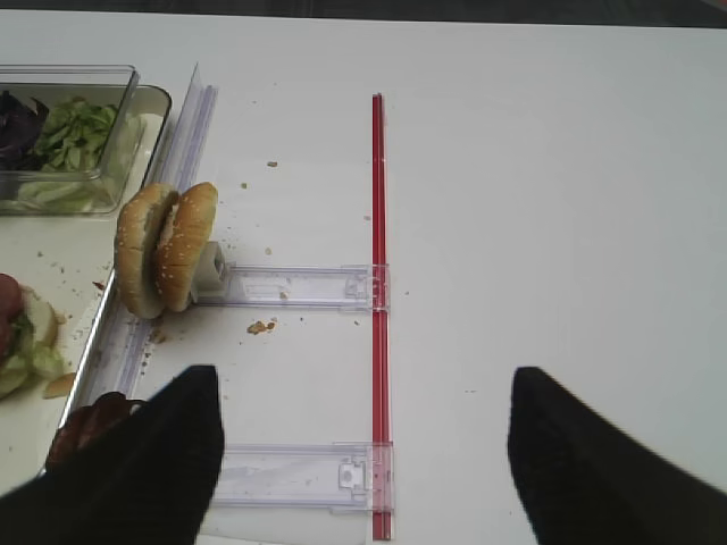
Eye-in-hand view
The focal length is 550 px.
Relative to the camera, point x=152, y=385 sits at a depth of 35.8 cm.
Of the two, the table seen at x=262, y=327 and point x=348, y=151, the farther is point x=348, y=151.
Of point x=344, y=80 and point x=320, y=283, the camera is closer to point x=320, y=283.
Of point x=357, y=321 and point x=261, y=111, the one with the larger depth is point x=261, y=111.
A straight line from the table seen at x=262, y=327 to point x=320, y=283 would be 5.4 cm long.
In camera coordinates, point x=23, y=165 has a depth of 45.3 cm.
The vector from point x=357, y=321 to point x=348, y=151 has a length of 17.7 cm.
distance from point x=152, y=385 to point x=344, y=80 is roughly 35.0 cm
